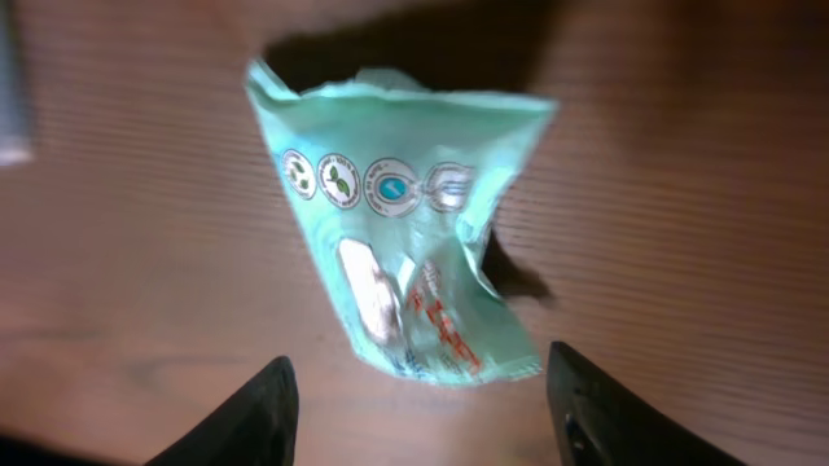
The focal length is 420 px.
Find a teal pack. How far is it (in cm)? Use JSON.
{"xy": [402, 155], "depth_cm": 10.2}
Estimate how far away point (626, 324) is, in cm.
16.1
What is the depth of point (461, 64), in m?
0.116
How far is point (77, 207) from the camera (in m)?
0.184
